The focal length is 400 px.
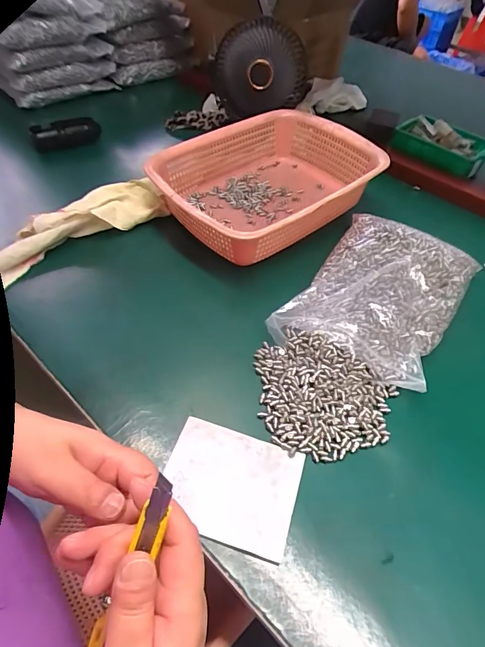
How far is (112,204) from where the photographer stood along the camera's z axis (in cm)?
53.7

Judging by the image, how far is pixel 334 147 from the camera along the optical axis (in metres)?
0.616

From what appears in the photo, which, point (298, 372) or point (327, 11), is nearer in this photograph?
point (298, 372)

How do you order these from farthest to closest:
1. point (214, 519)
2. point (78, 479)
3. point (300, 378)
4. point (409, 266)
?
point (409, 266) > point (300, 378) > point (214, 519) > point (78, 479)

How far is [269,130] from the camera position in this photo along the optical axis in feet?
2.131

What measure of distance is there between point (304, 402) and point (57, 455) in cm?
21.9

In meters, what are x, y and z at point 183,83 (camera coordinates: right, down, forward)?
(-0.139, -0.562, 0.933)

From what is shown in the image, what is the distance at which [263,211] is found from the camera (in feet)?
1.948

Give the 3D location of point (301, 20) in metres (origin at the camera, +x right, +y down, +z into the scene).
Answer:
(0.120, -0.623, 0.819)

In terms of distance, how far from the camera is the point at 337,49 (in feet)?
3.108

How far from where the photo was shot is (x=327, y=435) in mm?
363

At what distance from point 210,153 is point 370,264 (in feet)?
1.011

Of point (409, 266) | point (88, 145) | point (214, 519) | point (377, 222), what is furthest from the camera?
point (88, 145)

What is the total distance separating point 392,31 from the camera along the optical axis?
2.139 m

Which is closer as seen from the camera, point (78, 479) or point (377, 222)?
point (78, 479)

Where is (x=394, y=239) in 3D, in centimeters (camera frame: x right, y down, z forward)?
(18.1, -10.0, 47.3)

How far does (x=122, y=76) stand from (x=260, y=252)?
26.70 inches

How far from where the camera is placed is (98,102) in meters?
0.838

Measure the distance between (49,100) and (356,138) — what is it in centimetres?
61.5

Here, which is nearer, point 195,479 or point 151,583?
point 151,583

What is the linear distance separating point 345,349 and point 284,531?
7.43 inches

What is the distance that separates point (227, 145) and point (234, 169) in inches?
1.57

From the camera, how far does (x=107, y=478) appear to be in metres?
0.265
